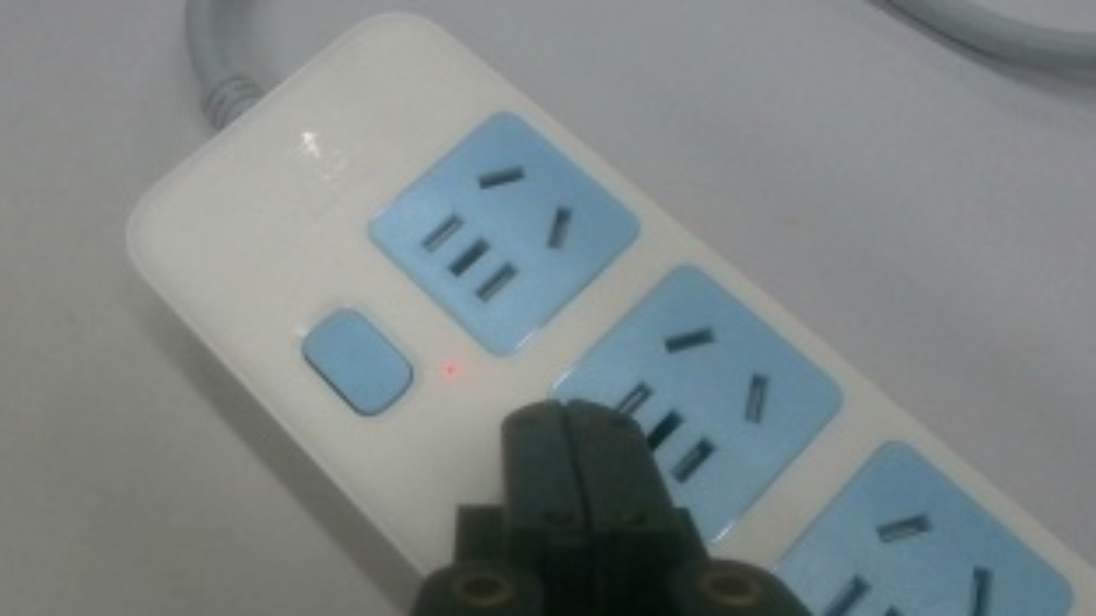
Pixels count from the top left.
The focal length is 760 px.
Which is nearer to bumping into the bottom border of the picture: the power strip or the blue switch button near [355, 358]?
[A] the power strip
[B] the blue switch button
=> B
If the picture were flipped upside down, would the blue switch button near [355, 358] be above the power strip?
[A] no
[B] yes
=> B
